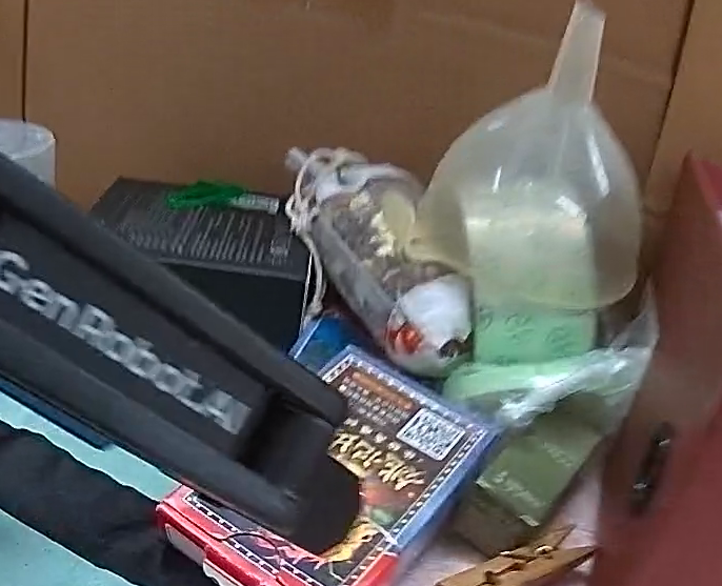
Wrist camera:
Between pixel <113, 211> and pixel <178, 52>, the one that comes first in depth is pixel <113, 211>.
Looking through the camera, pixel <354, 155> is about 353 mm away.
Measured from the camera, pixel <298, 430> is 102 mm away.
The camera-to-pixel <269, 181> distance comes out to 381 mm.
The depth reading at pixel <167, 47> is 377 mm.
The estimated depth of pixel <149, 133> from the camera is 394 mm.
